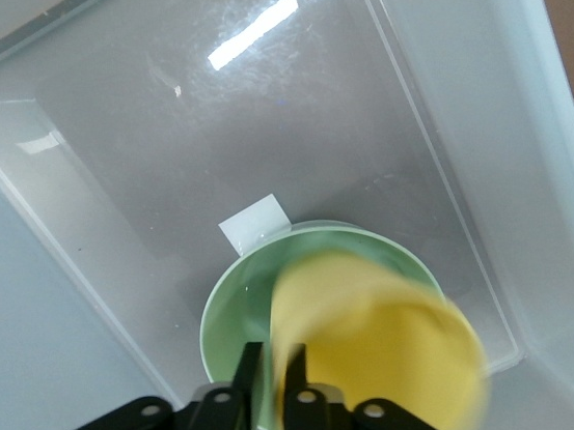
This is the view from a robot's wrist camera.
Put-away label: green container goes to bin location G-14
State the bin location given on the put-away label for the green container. Bin location G-14
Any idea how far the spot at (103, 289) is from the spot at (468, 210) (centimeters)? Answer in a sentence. The distance separating the spot at (103, 289) and the spot at (468, 210) is roughly 21.4 centimeters.
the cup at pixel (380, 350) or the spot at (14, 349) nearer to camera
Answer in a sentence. For the cup at pixel (380, 350) versus the spot at (14, 349), closer to the camera is the cup at pixel (380, 350).
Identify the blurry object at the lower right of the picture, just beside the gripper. It is a yellow cup or similar round container.
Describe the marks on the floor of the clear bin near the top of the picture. The bin floor has fine, cloudy scuff marks near a bright streak of reflected light.
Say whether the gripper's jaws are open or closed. The gripper's jaws are partly open, with a gap between them.
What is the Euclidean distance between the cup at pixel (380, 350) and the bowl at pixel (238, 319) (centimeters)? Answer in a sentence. distance from the cup at pixel (380, 350) to the bowl at pixel (238, 319) is roughly 7.6 centimeters
